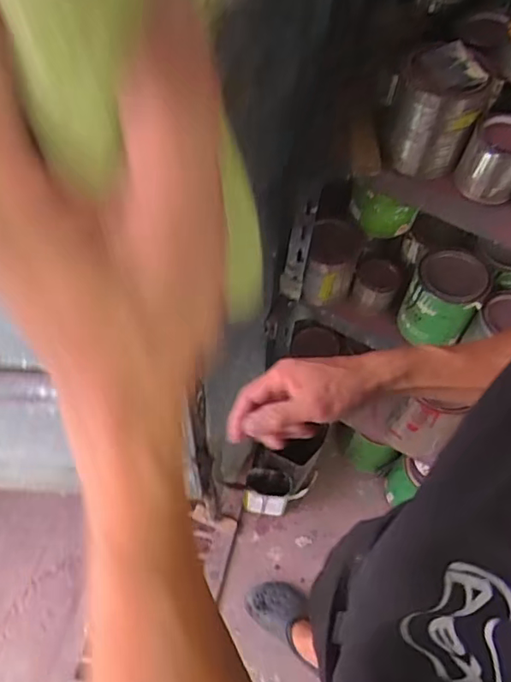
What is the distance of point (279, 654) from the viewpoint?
1313 mm

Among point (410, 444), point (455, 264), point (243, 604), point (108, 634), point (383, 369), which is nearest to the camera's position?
point (108, 634)

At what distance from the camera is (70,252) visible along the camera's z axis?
0.146 m

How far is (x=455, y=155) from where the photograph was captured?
693 millimetres

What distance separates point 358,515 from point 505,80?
47.14 inches

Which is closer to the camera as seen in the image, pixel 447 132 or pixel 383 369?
pixel 383 369

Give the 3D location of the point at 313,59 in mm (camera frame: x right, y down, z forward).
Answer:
(70, -340, 698)

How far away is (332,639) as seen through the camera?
590mm

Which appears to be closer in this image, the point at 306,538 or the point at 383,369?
the point at 383,369

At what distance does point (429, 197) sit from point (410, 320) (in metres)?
0.257

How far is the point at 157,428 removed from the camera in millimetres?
178

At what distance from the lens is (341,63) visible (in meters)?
0.730

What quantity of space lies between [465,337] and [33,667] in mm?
1231

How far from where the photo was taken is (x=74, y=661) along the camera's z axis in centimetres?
131.5

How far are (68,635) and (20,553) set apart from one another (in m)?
0.248

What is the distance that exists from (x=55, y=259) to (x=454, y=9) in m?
0.779

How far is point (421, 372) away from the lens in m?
0.542

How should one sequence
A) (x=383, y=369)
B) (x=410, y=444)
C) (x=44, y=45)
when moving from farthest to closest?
1. (x=410, y=444)
2. (x=383, y=369)
3. (x=44, y=45)

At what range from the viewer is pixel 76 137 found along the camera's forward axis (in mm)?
136

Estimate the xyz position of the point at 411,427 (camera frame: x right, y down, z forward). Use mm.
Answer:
(308, 173, 1117)

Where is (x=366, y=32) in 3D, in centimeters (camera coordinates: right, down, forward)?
(13.8, -38.2, 72.2)

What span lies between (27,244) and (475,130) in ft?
2.184

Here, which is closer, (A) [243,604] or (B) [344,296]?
(B) [344,296]
